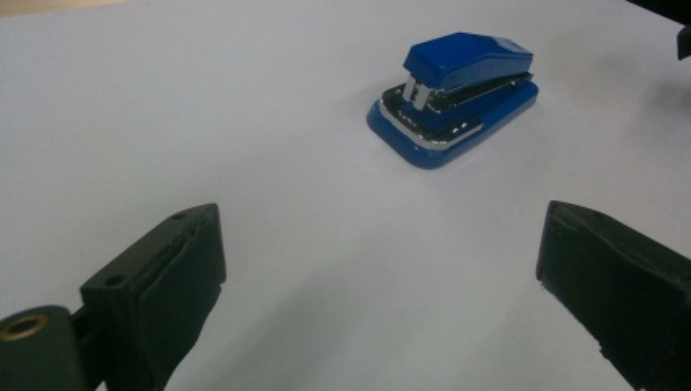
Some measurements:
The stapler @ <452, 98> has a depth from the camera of 8.0 in.
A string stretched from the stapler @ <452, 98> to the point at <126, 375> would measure 7.6 in.
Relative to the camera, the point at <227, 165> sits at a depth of 7.0 in.
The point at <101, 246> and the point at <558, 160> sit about 10.0 in from each other.
